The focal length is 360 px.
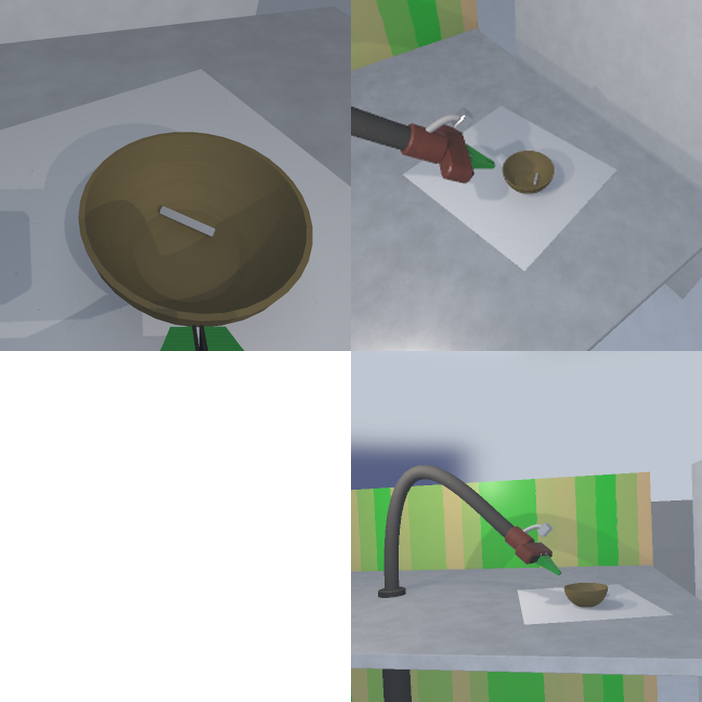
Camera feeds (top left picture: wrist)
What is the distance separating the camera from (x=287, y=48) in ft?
1.394

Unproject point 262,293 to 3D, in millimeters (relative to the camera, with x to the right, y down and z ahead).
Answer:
(44, 59, 184)

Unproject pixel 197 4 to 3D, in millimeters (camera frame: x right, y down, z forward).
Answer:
(40, -313, 659)

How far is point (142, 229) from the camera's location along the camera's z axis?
229 millimetres

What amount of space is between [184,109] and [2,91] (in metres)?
0.170

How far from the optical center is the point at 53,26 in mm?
591

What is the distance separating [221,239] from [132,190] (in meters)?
0.064

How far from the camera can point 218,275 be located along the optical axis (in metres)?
0.213

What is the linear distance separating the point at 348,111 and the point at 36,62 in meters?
0.313

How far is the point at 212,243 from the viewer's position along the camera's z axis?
0.748 ft

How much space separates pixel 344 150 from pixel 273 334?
6.93 inches

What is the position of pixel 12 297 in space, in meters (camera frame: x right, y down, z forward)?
(-0.091, 0.068, 0.198)

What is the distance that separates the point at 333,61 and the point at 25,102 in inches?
13.05

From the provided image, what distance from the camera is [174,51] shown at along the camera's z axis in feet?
1.321

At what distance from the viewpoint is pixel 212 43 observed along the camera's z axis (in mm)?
423

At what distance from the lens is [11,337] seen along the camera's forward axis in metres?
0.184

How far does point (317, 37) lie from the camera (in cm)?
45.0
